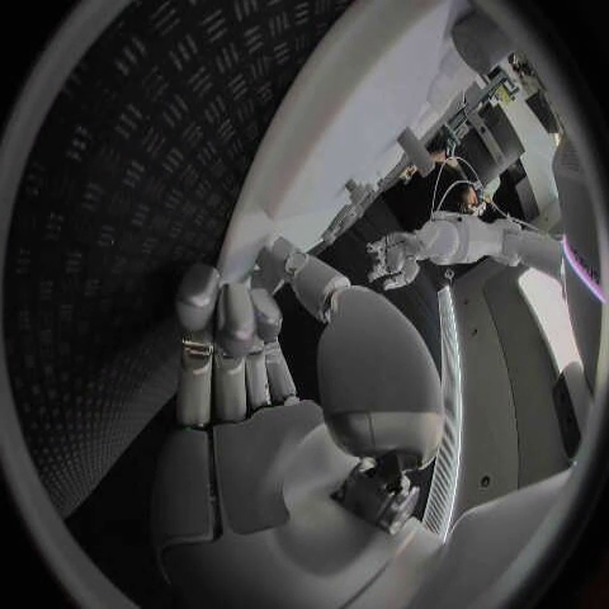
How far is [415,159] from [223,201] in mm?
159

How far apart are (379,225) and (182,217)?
2.115m

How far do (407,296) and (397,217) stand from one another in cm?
106.1

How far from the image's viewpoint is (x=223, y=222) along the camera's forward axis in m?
0.076

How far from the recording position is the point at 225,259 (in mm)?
94

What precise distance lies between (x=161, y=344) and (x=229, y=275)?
0.220 feet

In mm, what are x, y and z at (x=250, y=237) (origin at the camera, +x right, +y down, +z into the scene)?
(-29, -32, 97)

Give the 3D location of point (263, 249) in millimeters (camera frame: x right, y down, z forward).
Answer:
(-26, -32, 122)

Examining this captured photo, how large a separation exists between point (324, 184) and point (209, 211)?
0.196 ft

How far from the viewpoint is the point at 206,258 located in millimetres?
84

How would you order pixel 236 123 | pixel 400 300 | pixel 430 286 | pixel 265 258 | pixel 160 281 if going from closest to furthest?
pixel 236 123, pixel 160 281, pixel 265 258, pixel 400 300, pixel 430 286

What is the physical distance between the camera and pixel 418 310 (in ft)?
5.835

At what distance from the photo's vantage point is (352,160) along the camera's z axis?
8.4 centimetres

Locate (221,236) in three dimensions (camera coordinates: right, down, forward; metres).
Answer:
(-0.041, -0.029, 0.083)

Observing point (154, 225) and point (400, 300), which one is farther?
point (400, 300)

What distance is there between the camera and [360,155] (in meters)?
0.087

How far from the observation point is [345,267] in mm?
1261

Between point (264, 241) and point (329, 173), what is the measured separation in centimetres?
5.9

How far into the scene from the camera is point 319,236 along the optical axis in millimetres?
273

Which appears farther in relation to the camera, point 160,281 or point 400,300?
point 400,300

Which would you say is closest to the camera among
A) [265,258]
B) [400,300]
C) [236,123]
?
[236,123]

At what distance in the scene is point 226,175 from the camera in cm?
5.5

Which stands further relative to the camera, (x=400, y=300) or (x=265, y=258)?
(x=400, y=300)
